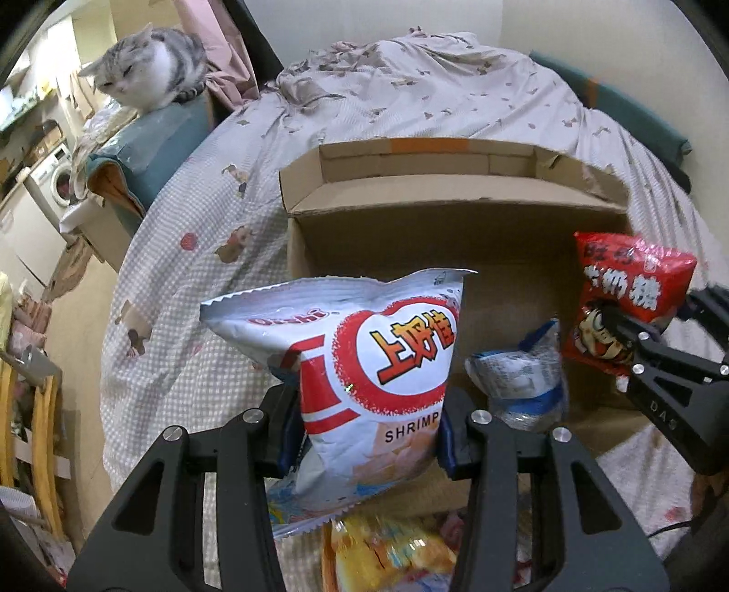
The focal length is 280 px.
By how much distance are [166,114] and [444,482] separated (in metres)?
0.602

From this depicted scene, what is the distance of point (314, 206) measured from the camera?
0.168 meters

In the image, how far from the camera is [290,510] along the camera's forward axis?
0.226 feet

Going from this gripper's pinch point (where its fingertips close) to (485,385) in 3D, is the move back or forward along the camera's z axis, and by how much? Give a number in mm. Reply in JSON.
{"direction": "forward", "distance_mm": 63}

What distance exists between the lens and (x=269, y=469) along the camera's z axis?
63 millimetres

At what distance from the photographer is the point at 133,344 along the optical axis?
23.6 centimetres

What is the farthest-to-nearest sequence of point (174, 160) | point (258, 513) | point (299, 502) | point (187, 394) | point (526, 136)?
point (526, 136), point (174, 160), point (187, 394), point (299, 502), point (258, 513)

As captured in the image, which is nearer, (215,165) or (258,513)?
(258,513)

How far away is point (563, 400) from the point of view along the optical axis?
0.178 meters

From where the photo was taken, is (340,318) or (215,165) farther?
(215,165)

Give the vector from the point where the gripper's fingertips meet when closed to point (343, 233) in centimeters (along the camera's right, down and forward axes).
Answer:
(-1.5, -7.5, 5.5)

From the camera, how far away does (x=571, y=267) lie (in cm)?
24.7

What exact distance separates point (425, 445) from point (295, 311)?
6.0 centimetres

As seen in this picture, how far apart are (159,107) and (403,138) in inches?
16.58

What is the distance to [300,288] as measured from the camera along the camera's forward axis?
0.097 m

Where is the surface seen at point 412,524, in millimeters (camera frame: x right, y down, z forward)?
(31, 152, 135)

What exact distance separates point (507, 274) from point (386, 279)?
0.121 metres

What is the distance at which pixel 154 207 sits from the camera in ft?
0.956

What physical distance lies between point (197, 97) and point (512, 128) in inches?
27.44

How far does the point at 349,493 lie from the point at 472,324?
0.203 metres

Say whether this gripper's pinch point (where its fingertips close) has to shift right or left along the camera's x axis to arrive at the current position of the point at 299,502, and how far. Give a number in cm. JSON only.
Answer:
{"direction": "left", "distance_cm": 2.0}

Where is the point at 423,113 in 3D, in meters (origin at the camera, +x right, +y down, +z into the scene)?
(0.138, -0.425, 0.559)

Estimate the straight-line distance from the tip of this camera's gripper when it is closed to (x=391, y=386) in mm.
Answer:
56

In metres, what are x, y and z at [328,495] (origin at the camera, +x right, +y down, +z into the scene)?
(-0.011, 0.061, 0.067)

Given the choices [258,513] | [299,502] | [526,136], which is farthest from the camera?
[526,136]

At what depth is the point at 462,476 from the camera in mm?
63

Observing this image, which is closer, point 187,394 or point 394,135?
point 187,394
